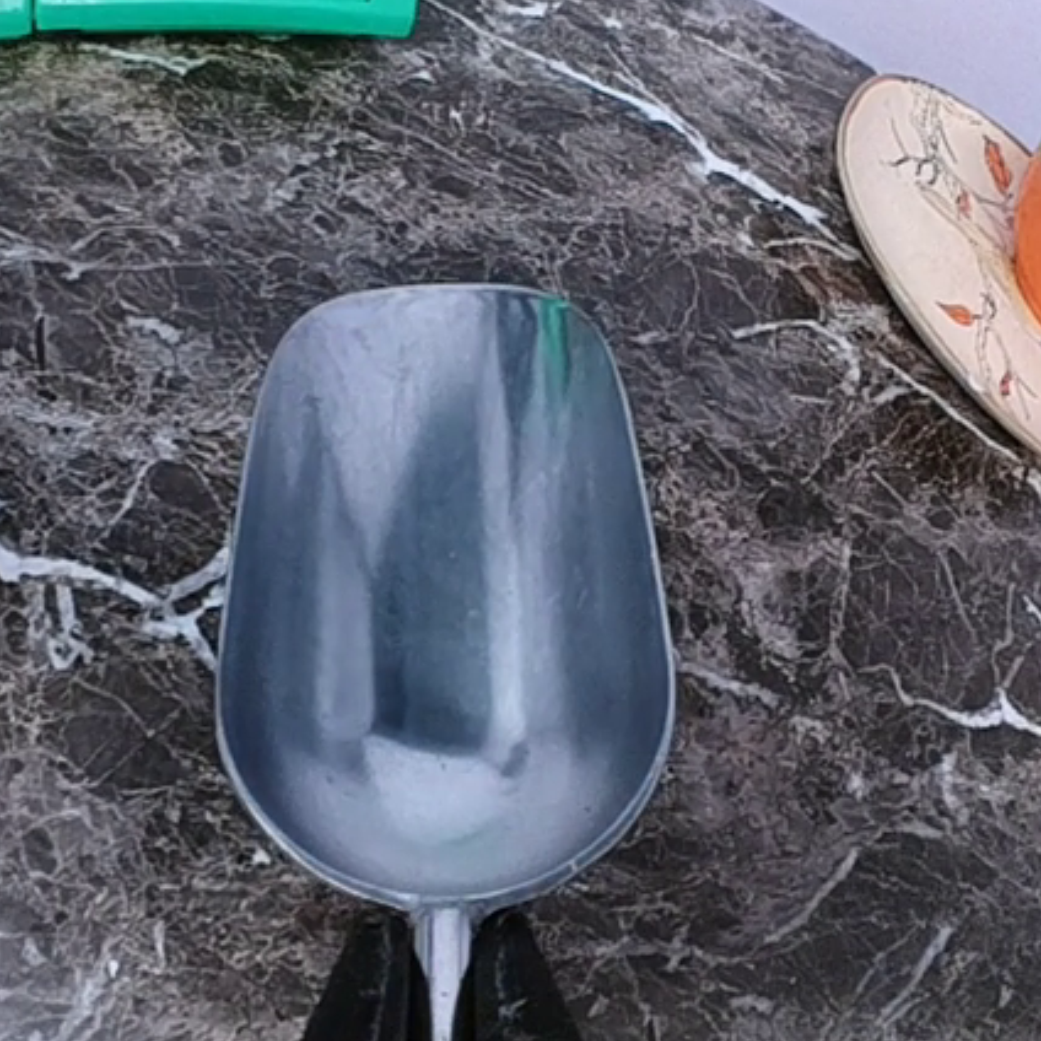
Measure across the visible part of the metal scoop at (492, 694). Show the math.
True size ≈ 5.5 cm
Opposite edges: (217, 694), (673, 694)
Apparent size = 673 − 217 = 456 px
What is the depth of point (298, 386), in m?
0.130
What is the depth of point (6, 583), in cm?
18.6
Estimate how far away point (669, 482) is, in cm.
24.0
